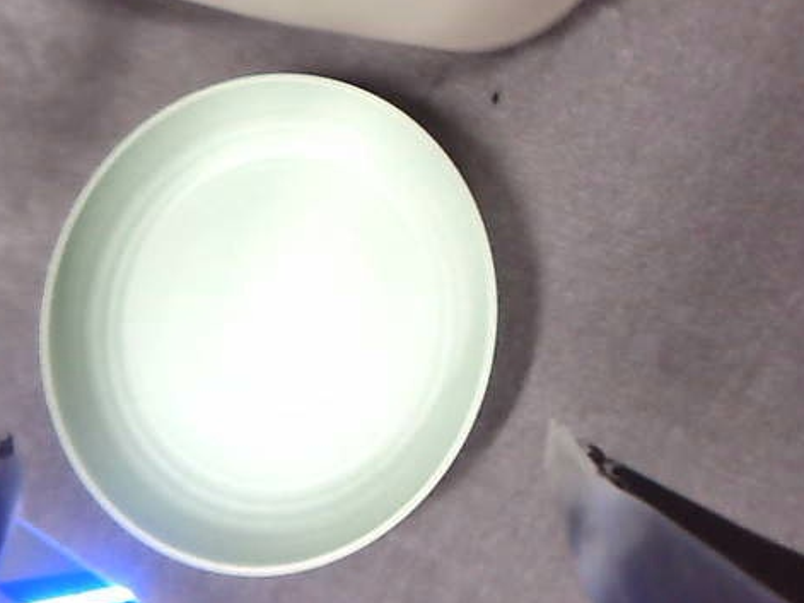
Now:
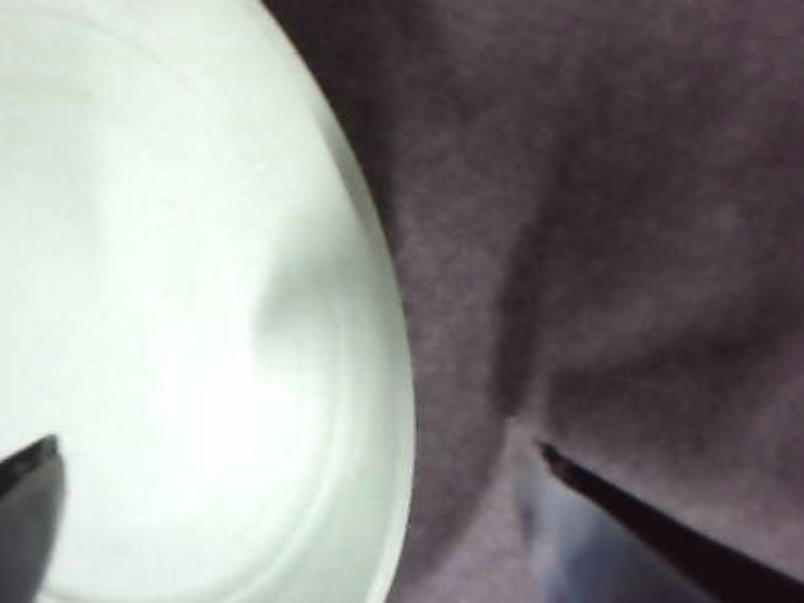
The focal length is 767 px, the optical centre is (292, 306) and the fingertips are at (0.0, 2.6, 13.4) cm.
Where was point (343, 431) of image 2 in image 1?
[438, 386]
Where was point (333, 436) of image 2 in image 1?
[432, 389]
